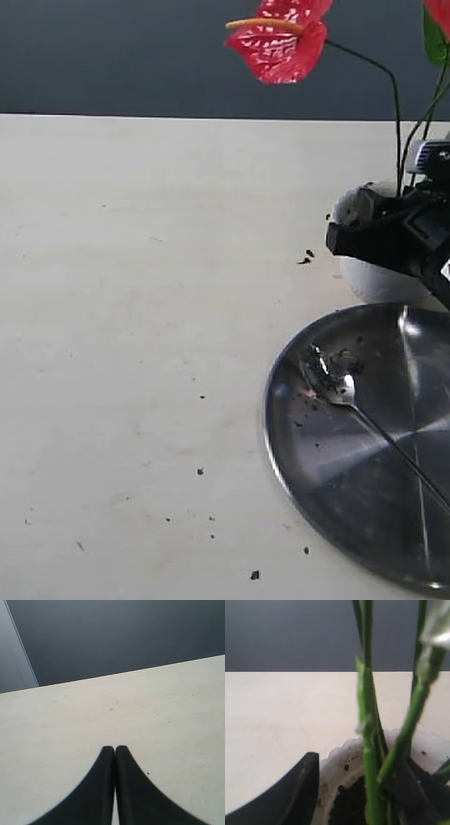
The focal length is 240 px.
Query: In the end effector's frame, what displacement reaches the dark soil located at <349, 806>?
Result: 0.5 cm left, then 5.9 cm down, then 3.7 cm forward
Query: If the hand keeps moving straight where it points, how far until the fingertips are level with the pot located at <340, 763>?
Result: 5.6 cm
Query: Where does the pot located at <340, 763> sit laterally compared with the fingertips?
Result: 1.3 cm left
